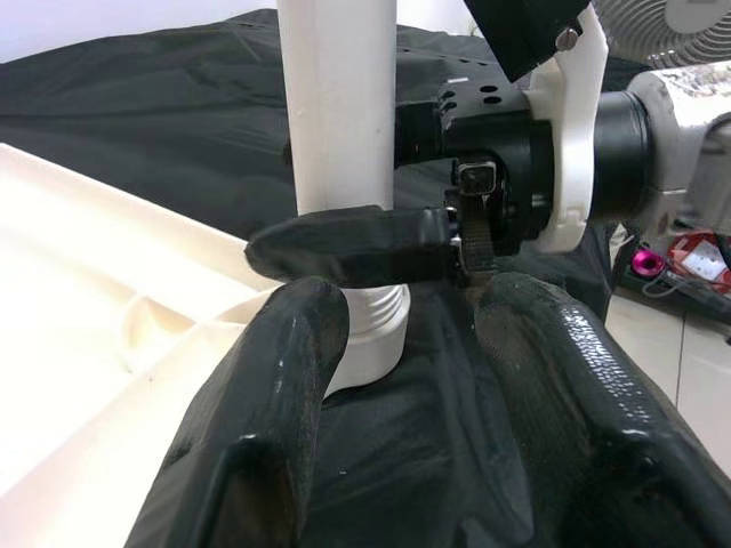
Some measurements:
In three-dimensional space, how far apart are the point at (406, 216) and the point at (315, 307), in centimeters?
7.4 cm
Is the point at (259, 317) set back farther from the camera than the point at (406, 216)?
no
At what distance from the camera does the point at (385, 292) appear, in centimeters?
19.7 cm
Depth reading at the point at (474, 112), in centimeters?
14.9 cm
How far into the scene is the point at (315, 307), counting from the camera, in centimeters?
8.4 cm
Compared to the point at (138, 147), how much farther from the lens is the point at (102, 79), in centimeters?
9.1 cm
Between the point at (385, 292) and the point at (259, 317), how far is it, in centimeters?
12.2 cm
